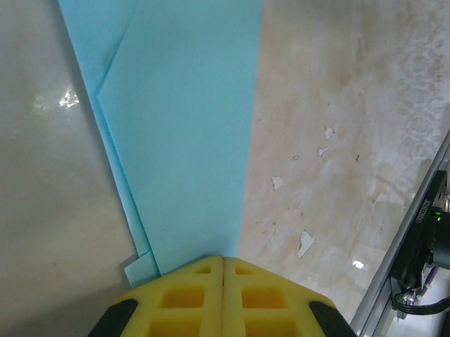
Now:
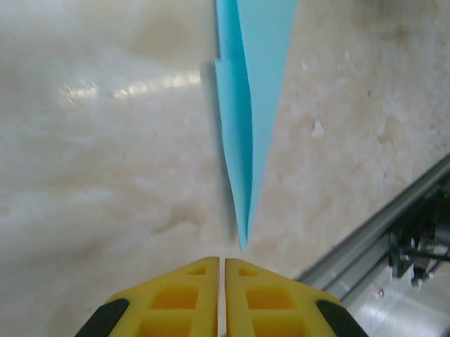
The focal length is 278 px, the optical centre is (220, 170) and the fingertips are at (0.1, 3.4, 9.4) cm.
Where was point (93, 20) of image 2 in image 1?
out of view
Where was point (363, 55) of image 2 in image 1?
[347, 119]
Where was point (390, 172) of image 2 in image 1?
[385, 222]
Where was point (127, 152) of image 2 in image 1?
out of view
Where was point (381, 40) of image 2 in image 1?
[363, 89]
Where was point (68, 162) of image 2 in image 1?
out of view
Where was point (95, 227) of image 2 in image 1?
out of view
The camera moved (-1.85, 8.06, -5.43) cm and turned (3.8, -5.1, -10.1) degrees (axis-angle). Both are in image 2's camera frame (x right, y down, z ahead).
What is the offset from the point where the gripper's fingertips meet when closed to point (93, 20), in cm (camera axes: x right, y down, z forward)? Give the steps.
Same point in image 1: out of view, so can't triangulate
Depth ≈ 9.8 cm
Right of the camera = (x - centre x) × depth / focal length = (93 - 220) × 9.8 / 278 = -4.5 cm
Down from the camera = (y - centre y) × depth / focal length = (20 - 170) × 9.8 / 278 = -5.3 cm
Offset = (right, down, depth) - fingertips = (-4.5, -5.3, 9.8) - (0.1, 3.4, 9.4) = (-4.6, -8.7, 0.4) cm
Would the fingertips close on that exact spot? no
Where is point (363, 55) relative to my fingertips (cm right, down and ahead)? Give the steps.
Same point in image 1: (347, 119)
Lens distortion: small
Corrected for the turn = (347, 119) rotated by (-3.8, 5.1, 10.1) degrees = (383, 162)
Parallax in y = 162 - 55 = 107 px
Pixels from centre = 162 - 170 = -8 px
Depth = (focal length × move down - pixels from centre × move ahead) / parallax = (278 × 8.06 - (-8) × (-5.43)) / 107 = (2240.68 - 43.44) / 107 = 2197.24 / 107 = 20.5 cm
Right of the camera ≈ 10.7 cm
Down from the camera ≈ -8.7 cm
Offset = (right, down, depth) - fingertips = (10.7, -8.7, 20.5) - (0.1, 3.4, 9.4) = (10.6, -12.1, 11.1) cm
Would the fingertips close on that exact spot? no
